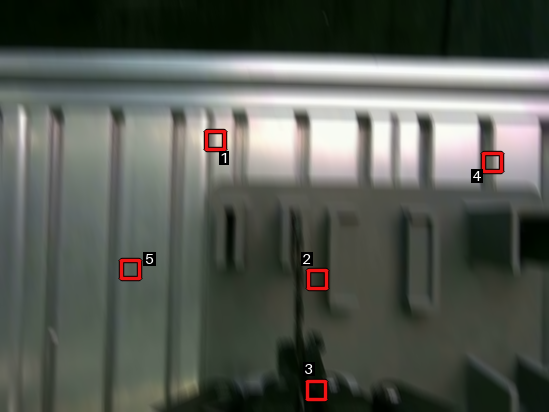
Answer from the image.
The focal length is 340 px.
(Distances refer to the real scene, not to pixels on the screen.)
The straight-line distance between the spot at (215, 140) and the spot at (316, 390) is 15.4cm.
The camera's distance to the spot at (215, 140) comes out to 21.6cm.
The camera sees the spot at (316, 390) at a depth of 11.6cm.
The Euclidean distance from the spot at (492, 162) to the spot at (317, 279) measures 13.6cm.
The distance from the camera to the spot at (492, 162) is 21.7cm.
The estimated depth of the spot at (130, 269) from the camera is 21.4cm.
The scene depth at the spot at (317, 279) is 20.8cm.
